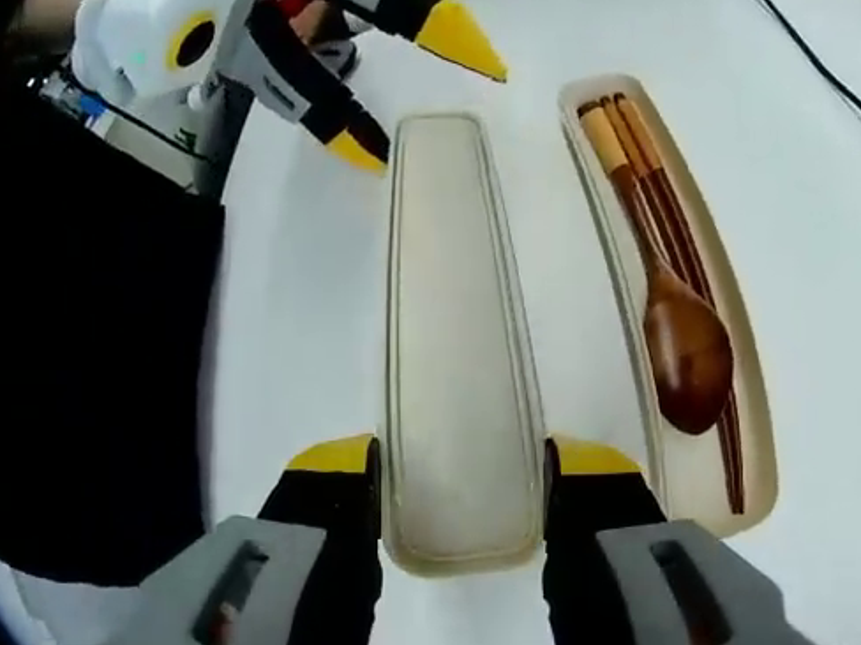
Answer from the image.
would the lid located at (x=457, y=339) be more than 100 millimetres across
Nope

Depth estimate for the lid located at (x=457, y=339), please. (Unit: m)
0.131 metres

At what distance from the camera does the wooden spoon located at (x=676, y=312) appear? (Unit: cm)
13.6 centimetres

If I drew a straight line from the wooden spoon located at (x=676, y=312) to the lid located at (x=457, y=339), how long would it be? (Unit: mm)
92 millimetres

